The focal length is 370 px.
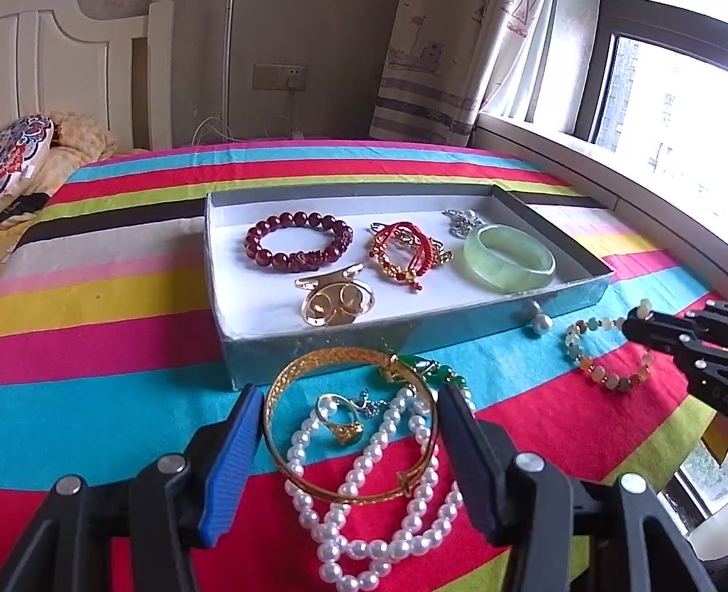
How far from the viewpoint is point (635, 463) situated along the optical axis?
0.496 ft

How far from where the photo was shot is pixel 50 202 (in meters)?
0.307

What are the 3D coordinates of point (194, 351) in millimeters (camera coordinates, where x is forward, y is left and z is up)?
(182, 90, -29)

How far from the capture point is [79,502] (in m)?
0.051

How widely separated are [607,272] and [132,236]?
396 mm

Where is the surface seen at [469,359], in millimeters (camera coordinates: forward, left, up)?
(206, -60, -36)

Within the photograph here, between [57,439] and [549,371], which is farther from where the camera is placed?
[549,371]

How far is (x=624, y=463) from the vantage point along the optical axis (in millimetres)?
152

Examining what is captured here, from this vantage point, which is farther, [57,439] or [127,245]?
[127,245]

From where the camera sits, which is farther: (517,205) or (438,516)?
(517,205)

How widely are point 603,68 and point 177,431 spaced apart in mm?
1254

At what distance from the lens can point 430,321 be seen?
18.8cm

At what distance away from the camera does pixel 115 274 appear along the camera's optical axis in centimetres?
22.3

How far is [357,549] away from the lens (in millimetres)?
109

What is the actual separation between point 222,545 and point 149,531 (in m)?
0.077

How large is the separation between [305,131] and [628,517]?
1.288 meters

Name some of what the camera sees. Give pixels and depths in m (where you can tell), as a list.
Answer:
- white headboard (8, 52)
- gold bangle (286, 385)
- boat-print curtain (467, 16): 0.734 m

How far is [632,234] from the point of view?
46.1 cm
